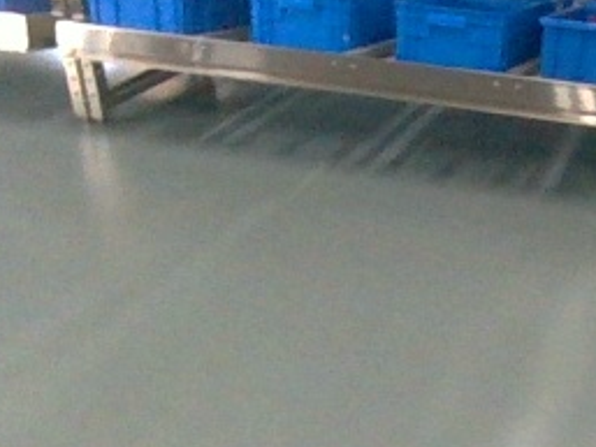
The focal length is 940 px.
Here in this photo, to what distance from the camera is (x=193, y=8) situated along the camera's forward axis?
9.496 feet

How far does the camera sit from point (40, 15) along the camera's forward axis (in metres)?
3.16

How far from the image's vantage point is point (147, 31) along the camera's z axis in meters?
2.94

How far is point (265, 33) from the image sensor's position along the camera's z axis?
9.327ft

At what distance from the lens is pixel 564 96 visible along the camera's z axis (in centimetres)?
242.6
